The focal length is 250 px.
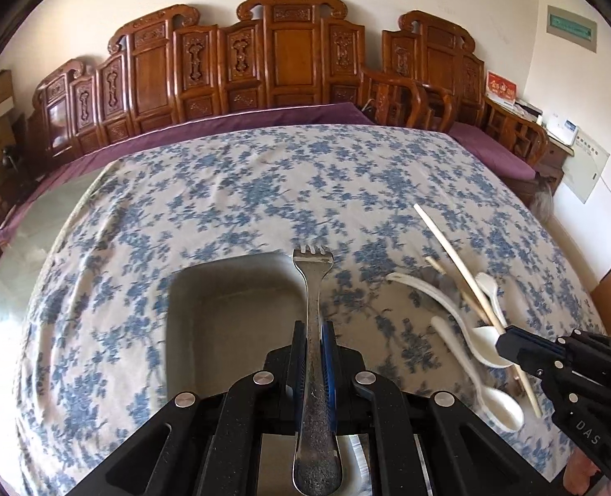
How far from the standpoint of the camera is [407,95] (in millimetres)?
757

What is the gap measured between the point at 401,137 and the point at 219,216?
0.49 metres

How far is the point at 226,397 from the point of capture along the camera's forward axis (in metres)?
0.07

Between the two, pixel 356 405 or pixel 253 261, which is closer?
pixel 356 405

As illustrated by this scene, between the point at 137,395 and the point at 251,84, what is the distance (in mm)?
1238

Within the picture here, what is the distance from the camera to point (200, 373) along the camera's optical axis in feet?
0.64

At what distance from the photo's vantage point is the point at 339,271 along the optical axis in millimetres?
278

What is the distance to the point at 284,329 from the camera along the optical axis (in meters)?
0.23

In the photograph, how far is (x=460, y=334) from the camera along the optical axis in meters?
0.22

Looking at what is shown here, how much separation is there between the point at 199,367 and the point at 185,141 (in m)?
0.55

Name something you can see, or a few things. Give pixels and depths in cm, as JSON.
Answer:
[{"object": "steel tray", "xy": [232, 310], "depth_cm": 24.0}, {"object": "metal fork", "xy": [313, 298], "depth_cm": 13.8}]

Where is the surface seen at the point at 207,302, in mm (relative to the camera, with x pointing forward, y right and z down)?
(243, -101, 54)

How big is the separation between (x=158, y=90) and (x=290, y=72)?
65.8 cm

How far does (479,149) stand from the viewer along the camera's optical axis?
0.82 meters

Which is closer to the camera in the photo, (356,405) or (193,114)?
(356,405)

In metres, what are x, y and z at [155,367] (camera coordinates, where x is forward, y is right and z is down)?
(0.195, -0.147, 0.113)

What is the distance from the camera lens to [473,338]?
8.19 inches

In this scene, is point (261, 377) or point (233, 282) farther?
point (233, 282)
